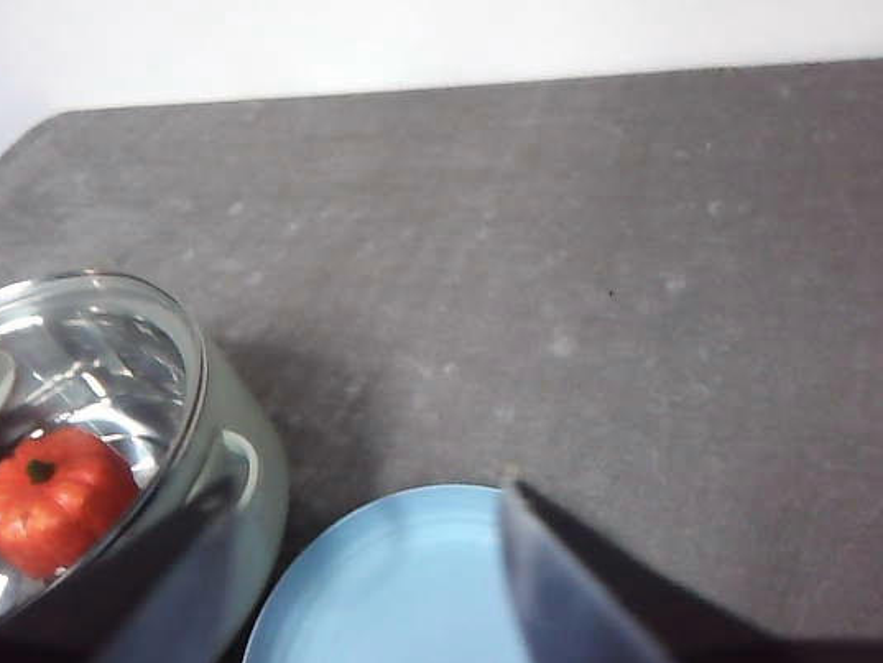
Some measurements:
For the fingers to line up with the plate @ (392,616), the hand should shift 1.2cm to the right.
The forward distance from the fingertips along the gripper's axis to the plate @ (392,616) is 20.5cm.
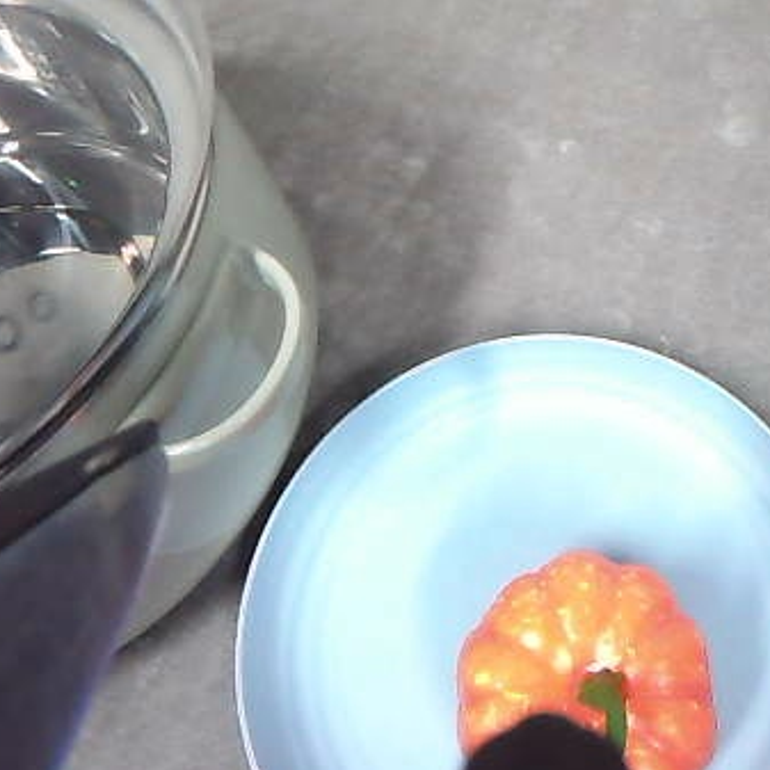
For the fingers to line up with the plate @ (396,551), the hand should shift 4.8cm to the left.
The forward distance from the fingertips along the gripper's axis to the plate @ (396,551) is 19.1cm.
